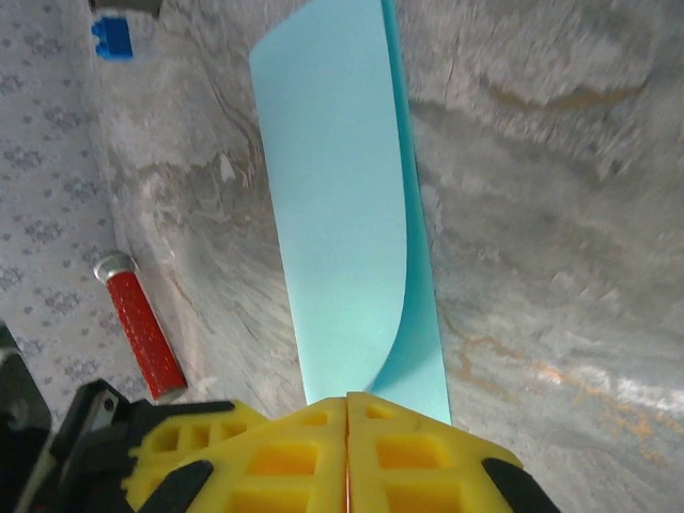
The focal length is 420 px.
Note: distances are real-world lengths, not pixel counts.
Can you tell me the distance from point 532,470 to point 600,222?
3.22 inches

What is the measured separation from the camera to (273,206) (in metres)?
0.227

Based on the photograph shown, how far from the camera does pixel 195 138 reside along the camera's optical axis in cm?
29.8

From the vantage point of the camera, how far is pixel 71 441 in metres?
0.166

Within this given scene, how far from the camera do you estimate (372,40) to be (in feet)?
0.466

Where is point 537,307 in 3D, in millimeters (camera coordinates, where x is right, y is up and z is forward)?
(54, -14, 116)

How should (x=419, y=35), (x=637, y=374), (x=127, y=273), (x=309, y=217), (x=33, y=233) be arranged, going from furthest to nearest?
(x=33, y=233) > (x=127, y=273) > (x=309, y=217) > (x=419, y=35) > (x=637, y=374)

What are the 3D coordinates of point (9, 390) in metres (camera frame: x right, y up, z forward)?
(-0.104, -0.042, 0.129)

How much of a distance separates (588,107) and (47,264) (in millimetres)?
771

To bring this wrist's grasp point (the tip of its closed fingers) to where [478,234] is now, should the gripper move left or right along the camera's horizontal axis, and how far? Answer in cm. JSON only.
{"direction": "right", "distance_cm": 4.0}

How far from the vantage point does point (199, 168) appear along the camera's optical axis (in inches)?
11.97

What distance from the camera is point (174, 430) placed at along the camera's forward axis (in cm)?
16.1

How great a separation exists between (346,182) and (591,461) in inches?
4.87

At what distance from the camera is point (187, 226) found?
36.0 centimetres

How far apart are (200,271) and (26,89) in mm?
539

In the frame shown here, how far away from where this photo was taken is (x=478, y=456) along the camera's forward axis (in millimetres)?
64

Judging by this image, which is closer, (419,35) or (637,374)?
(637,374)

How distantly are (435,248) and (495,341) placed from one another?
1.39 inches

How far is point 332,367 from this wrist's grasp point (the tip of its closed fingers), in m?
0.123

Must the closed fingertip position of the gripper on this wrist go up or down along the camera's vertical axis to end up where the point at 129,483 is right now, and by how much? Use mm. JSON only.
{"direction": "down", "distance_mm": 43}

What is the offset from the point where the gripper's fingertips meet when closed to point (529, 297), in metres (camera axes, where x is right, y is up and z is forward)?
(0.052, 0.024, 0.024)

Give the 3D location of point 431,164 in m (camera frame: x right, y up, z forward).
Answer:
(0.028, 0.030, 0.135)

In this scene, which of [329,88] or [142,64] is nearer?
[329,88]

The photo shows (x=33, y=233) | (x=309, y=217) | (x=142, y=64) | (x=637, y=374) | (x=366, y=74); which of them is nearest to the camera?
(x=637, y=374)

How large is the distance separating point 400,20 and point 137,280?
0.545 meters

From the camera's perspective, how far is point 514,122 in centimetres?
10.9

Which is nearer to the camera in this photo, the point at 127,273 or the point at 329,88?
the point at 329,88
